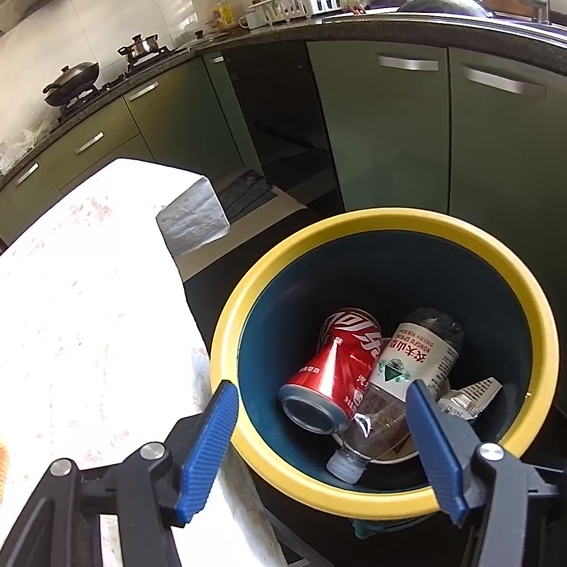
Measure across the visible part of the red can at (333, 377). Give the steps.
Physical size ~ 11.8 cm
Opposite edges: (301, 426), (373, 318)
Apparent size = sqrt((373 - 301)**2 + (426 - 318)**2) = 130 px
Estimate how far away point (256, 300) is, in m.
0.257
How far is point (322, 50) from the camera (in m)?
0.585
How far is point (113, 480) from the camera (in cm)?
6.6
